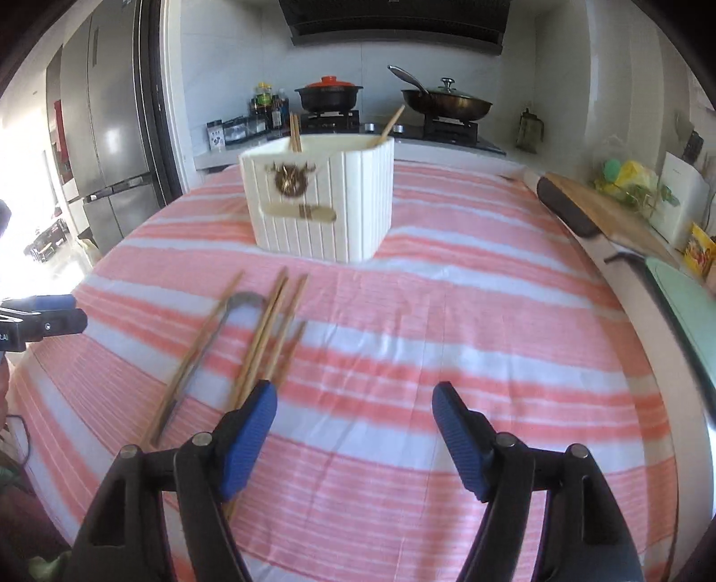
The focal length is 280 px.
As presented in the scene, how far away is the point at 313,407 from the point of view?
181 millimetres

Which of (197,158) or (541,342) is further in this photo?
(197,158)

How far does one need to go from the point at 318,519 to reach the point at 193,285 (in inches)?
10.85

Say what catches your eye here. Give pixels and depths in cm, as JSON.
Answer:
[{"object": "black pot", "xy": [329, 96], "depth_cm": 73.6}, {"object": "lidded pan", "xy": [448, 101], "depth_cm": 62.5}]

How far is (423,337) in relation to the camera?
0.22 metres

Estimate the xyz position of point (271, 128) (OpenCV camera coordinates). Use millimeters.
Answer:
(-365, -812, 1002)

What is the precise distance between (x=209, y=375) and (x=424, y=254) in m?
0.26

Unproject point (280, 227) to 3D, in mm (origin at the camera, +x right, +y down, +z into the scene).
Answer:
(-84, -94, 298)

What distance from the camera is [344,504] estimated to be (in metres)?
0.13

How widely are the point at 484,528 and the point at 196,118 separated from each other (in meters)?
1.10

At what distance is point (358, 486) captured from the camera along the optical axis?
0.462ft

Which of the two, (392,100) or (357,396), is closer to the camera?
(357,396)

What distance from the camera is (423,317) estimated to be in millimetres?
241

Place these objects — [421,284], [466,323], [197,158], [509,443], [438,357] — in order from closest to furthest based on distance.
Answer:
[509,443], [438,357], [466,323], [421,284], [197,158]

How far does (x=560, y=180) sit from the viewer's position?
0.42 metres

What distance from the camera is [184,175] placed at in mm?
715

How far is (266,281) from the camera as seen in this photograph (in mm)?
283

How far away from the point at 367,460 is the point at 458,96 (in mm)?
925
